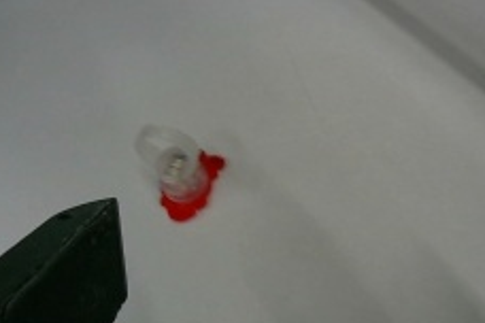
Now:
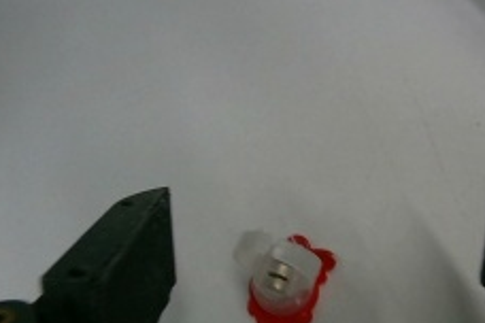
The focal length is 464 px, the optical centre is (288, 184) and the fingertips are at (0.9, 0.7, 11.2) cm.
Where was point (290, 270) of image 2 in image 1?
[183, 162]
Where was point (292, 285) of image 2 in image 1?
[185, 171]
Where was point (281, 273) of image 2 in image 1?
[177, 164]
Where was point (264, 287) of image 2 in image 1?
[165, 175]
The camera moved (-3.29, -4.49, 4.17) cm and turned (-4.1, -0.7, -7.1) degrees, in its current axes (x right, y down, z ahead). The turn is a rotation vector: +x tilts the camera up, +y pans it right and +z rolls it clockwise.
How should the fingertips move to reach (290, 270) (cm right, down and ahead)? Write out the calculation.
Match in image 1: (183, 162)
Lens distortion: small
Without the rotation = (183, 162) rotated by (4.1, 0.7, 7.1) degrees = (194, 116)
Shift in y = 116 - 270 = -154 px
Pixels from centre = 116 - 184 = -68 px
Depth = (focal length * move down - pixels from centre * move ahead) / shift = (464 * (-4.49) - (-68) * 4.17) / (-154) = (-2083.36 - (-283.56)) / (-154) = -1799.8 / (-154) = 11.7 cm
Right of the camera = (x - centre x) * depth / focal length = (290 - 288) * 11.7 / 464 = 0.1 cm
Down from the camera = (y - centre y) * depth / focal length = (270 - 184) * 11.7 / 464 = 2.2 cm
From the fingertips = (right, down, depth) - fingertips = (0.1, 2.2, 11.7) - (0.9, 0.7, 11.2) = (-0.8, 1.5, 0.5) cm
Between the fingers? maybe
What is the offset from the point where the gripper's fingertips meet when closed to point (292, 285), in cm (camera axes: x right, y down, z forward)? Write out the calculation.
Match in image 1: (185, 171)
Lens distortion: small
Without the rotation = (185, 171) rotated by (4.1, 0.7, 7.1) degrees = (195, 125)
Shift in y = 125 - 285 = -160 px
Pixels from centre = 125 - 184 = -59 px
Depth = (focal length * move down - pixels from centre * move ahead) / shift = (464 * (-4.49) - (-59) * 4.17) / (-160) = (-2083.36 - (-246.03)) / (-160) = -1837.33 / (-160) = 11.5 cm
Right of the camera = (x - centre x) * depth / focal length = (292 - 288) * 11.5 / 464 = 0.1 cm
Down from the camera = (y - centre y) * depth / focal length = (285 - 184) * 11.5 / 464 = 2.5 cm
From the fingertips = (right, down, depth) - fingertips = (0.1, 2.5, 11.5) - (0.9, 0.7, 11.2) = (-0.8, 1.8, 0.3) cm
Between the fingers? no
